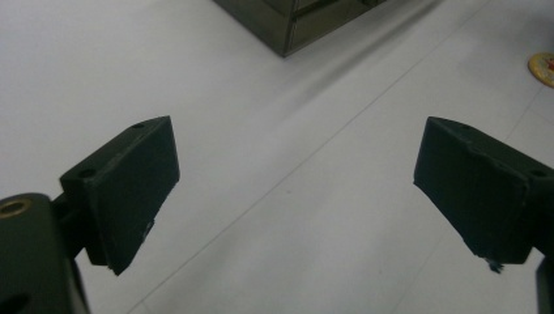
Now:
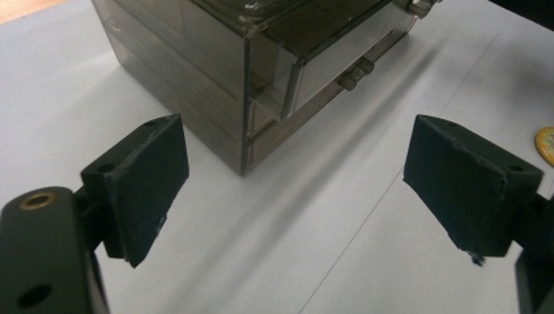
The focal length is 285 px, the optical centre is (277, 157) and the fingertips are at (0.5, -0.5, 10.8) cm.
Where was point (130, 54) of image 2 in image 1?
out of view
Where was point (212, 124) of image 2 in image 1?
[266, 7]
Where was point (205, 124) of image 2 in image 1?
[260, 7]
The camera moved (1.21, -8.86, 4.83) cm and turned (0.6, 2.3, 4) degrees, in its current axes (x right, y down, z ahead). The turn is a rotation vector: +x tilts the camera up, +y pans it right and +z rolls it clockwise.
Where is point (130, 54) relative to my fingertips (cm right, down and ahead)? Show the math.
In image 1: out of view, so can't triangulate
Estimated depth ≈ 18.3 cm
Right of the camera ≈ -9.6 cm
Down from the camera ≈ -6.7 cm
Offset = (right, down, depth) - fingertips = (-9.6, -6.7, 18.3) - (0.5, -0.5, 10.8) = (-10.1, -6.2, 7.5) cm
Between the fingers? no
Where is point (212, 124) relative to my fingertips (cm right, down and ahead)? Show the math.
In image 1: (266, 7)
Lens distortion: small
With the camera's turn undone = (266, 7) rotated by (-0.6, -2.3, -4) degrees = (244, 12)
Shift in y = 12 - 124 = -112 px
Pixels from centre = 12 - 157 = -145 px
Depth = (focal length * move down - pixels from centre * move ahead) / shift = (285 * (-8.86) - (-145) * 4.83) / (-112) = (-2525.1 - (-700.35)) / (-112) = -1824.75 / (-112) = 16.3 cm
Right of the camera = (x - centre x) * depth / focal length = (212 - 277) * 16.3 / 285 = -3.7 cm
Down from the camera = (y - centre y) * depth / focal length = (124 - 157) * 16.3 / 285 = -1.9 cm
Offset = (right, down, depth) - fingertips = (-3.7, -1.9, 16.3) - (0.5, -0.5, 10.8) = (-4.2, -1.4, 5.5) cm
Between the fingers? no
